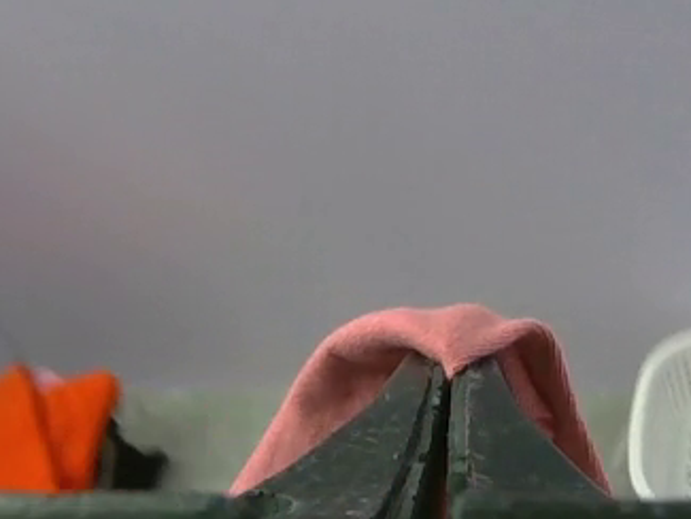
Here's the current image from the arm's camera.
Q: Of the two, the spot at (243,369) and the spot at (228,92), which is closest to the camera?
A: The spot at (228,92), it seems.
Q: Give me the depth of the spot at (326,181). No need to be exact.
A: That's 87 cm.
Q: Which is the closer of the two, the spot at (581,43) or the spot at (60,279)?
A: That would be the spot at (581,43).
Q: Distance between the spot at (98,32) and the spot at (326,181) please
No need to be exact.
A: Around 26 cm.
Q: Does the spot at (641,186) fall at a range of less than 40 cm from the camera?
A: No
